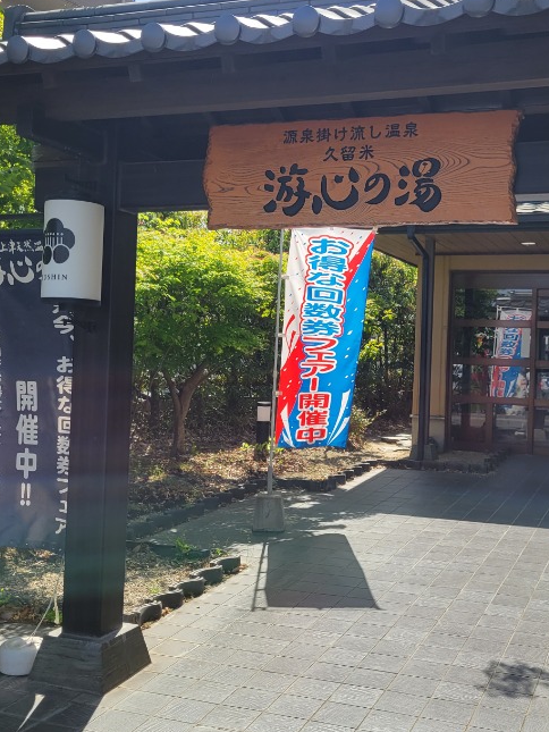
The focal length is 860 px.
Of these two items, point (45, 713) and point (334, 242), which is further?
point (334, 242)

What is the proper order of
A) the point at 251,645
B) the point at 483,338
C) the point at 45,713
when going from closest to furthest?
the point at 45,713
the point at 251,645
the point at 483,338

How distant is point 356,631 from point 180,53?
4.66 m

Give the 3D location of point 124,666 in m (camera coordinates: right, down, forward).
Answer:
(-1.01, 2.03, 5.86)

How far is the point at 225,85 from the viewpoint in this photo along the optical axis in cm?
478

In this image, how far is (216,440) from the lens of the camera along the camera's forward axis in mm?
15876

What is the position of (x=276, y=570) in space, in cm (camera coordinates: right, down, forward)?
(2, 205, 863)

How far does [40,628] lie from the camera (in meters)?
6.85

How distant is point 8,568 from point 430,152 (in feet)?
19.6

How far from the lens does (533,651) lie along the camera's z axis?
6.51 meters

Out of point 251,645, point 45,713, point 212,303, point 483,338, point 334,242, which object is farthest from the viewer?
point 483,338

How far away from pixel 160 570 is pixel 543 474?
26.4 feet

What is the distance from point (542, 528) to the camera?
10570mm

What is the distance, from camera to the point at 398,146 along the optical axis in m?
4.80

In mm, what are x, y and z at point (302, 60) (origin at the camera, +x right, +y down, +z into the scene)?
(150, -1634, 4549)

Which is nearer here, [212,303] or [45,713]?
[45,713]

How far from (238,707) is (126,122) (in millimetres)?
3854

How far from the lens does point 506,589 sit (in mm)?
8074

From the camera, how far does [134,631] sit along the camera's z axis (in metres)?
6.03

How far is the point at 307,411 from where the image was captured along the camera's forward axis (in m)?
10.1

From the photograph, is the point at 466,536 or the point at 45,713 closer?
the point at 45,713

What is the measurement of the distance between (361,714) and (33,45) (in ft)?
14.2

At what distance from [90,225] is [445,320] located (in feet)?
37.5
